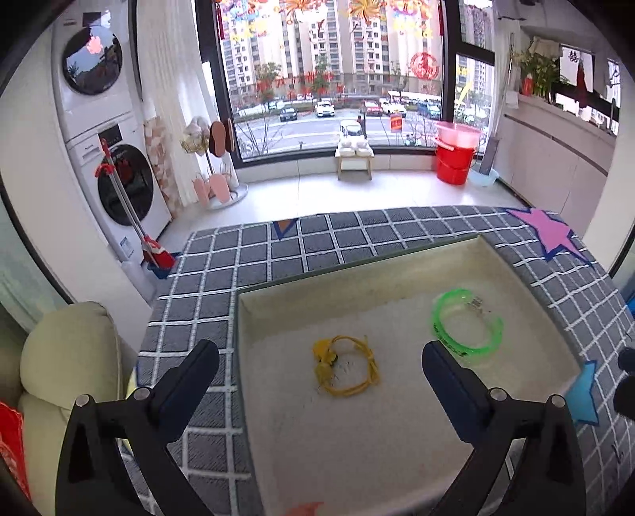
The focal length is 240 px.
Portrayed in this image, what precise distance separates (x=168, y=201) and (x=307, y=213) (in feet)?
3.358

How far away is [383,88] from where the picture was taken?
1.425 metres

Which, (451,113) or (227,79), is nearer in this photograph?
(227,79)

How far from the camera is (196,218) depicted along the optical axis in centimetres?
151.5

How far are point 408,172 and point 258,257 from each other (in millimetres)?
1860

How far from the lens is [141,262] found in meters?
1.134

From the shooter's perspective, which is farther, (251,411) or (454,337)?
(454,337)

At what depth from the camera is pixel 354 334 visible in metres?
0.211

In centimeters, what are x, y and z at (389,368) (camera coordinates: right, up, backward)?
(5.7, -7.9, -18.4)

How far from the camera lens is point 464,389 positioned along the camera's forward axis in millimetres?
67

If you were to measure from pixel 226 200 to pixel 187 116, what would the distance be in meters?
0.706

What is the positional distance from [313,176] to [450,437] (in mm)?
1893

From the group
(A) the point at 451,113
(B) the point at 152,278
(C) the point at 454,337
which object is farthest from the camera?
(A) the point at 451,113

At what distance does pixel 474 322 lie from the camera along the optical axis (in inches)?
7.98

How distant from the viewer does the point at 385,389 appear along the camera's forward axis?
6.74 inches

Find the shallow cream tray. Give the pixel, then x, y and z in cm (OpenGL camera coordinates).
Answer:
[357,270], at (3.6, 0.1, -23.5)

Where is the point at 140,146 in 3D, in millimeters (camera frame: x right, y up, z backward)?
(-1129, 783, -1079)

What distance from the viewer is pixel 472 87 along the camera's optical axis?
127.5cm
